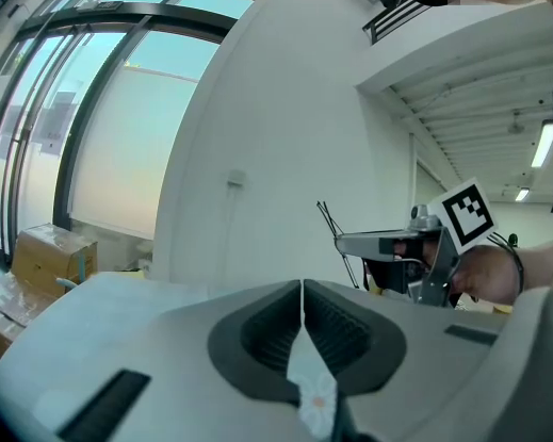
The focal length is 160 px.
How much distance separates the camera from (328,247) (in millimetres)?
1142

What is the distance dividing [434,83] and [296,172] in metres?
1.78

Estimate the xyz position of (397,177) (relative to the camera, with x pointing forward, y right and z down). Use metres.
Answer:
(1.384, 1.295, -0.450)

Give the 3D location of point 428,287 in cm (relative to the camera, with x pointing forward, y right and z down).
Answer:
(13.0, 16.8, 8.2)

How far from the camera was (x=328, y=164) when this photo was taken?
107.1 centimetres

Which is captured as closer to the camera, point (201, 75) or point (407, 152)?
point (201, 75)

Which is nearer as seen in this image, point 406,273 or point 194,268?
point 406,273

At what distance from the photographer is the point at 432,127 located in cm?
137.3

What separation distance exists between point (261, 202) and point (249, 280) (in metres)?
0.48

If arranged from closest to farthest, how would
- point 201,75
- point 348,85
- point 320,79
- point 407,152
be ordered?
point 201,75
point 320,79
point 348,85
point 407,152

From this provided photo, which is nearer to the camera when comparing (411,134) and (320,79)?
(320,79)

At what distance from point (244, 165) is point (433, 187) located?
3206mm

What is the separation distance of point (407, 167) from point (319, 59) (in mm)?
1536

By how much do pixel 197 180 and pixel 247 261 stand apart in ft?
1.75

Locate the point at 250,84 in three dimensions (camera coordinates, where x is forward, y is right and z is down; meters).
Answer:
(0.831, -0.197, -0.866)

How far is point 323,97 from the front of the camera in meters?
1.00

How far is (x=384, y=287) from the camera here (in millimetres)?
192

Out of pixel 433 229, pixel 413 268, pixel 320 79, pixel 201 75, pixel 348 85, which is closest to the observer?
pixel 433 229

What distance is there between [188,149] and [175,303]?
0.72 m

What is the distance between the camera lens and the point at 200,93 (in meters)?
0.74

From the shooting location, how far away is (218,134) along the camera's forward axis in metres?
0.83

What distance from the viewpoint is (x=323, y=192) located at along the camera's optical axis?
3.540ft

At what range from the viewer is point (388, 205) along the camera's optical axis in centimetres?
135.2
